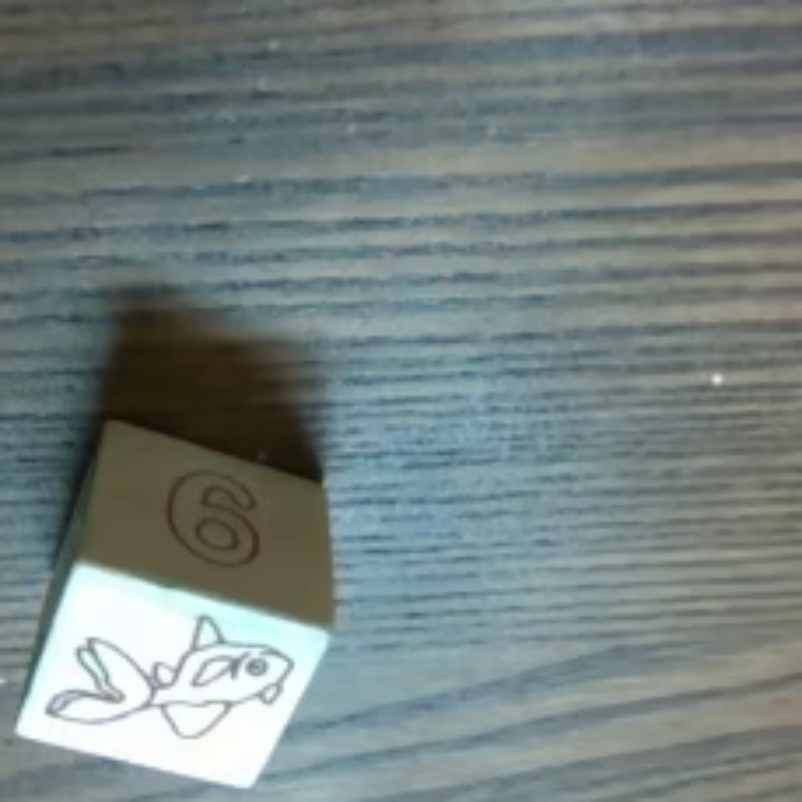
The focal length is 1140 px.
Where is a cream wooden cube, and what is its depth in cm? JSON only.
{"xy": [187, 625], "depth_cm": 12.9}
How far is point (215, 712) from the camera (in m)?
0.138
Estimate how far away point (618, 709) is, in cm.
18.2
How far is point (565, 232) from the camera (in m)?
0.134
